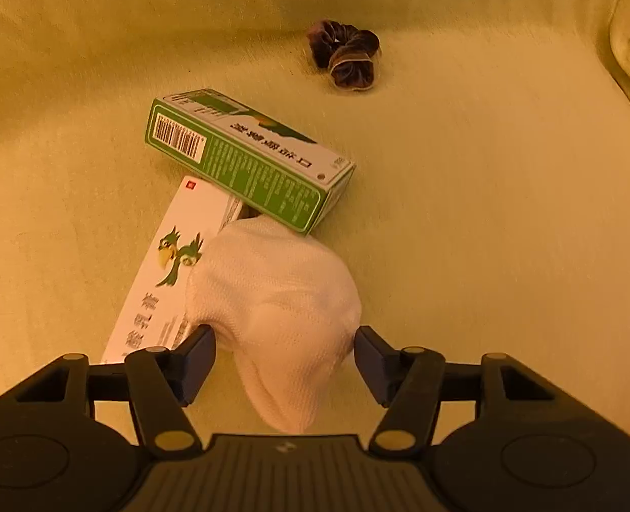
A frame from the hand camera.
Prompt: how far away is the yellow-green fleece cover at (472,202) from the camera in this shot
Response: 25 centimeters from the camera.

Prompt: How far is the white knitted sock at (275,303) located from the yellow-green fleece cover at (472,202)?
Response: Looks like 18 centimeters.

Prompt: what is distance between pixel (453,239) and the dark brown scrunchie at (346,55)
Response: I get 15 centimeters.

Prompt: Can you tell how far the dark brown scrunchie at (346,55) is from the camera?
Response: 24 centimeters, roughly.

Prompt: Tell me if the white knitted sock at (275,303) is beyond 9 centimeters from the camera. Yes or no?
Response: Yes.

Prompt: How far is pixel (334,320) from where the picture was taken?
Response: It's roughly 15 centimeters from the lens.

